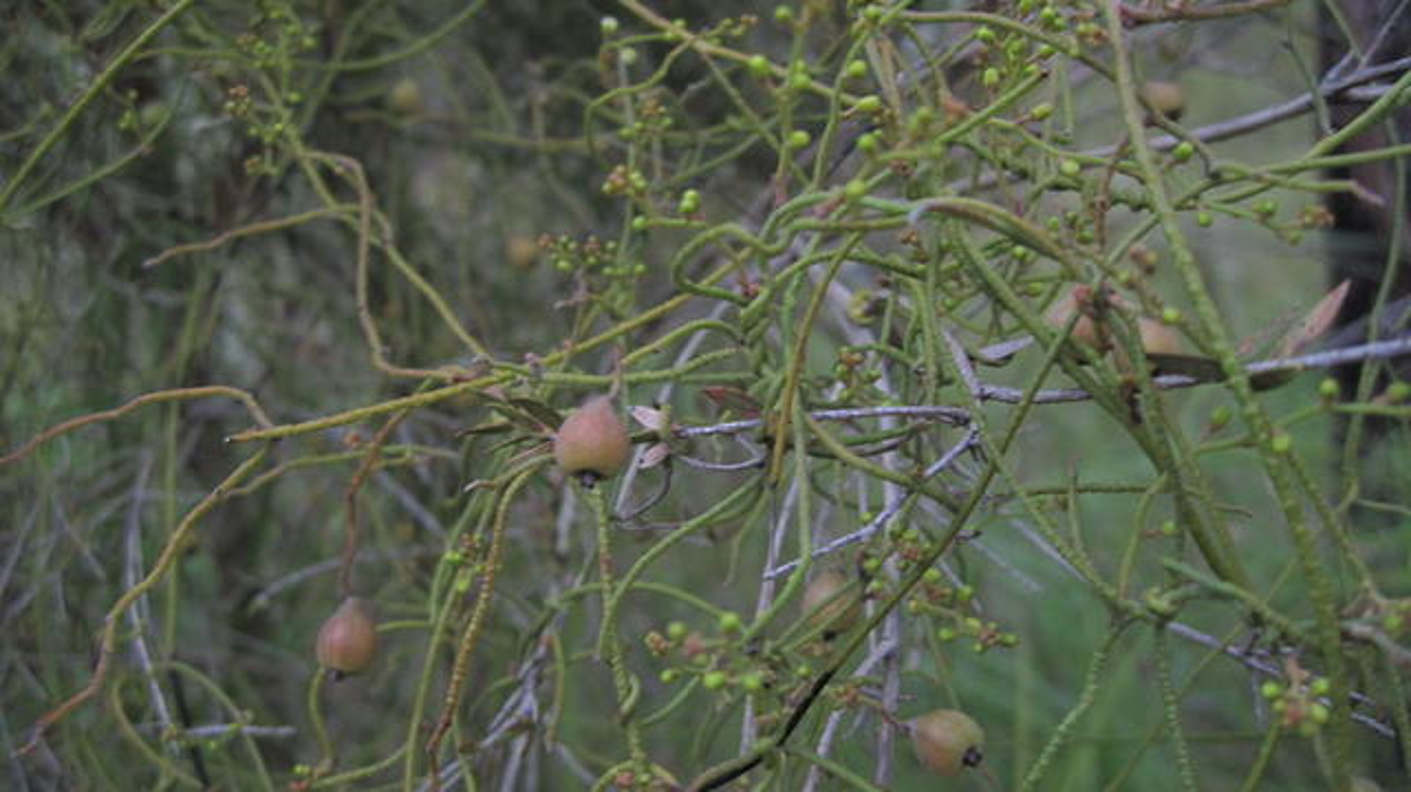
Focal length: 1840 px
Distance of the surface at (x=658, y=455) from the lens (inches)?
It's 10.8 in away.
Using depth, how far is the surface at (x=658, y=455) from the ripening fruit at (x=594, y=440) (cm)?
It comes to 1.5 cm.
